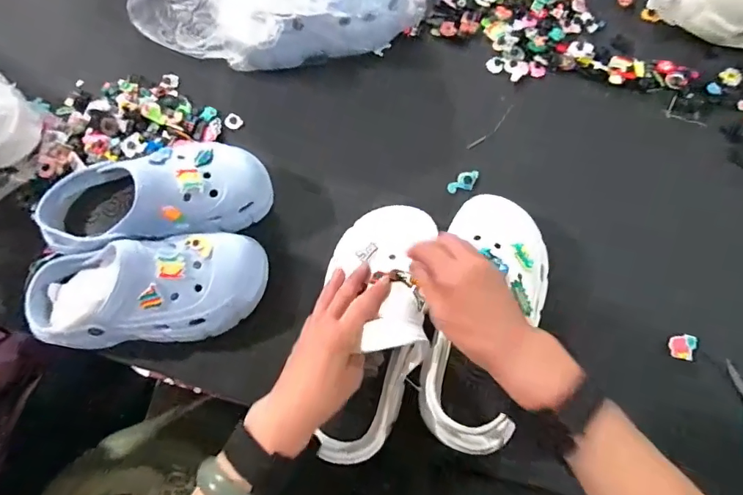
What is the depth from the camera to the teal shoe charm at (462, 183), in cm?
61.1
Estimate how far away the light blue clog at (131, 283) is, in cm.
50.1
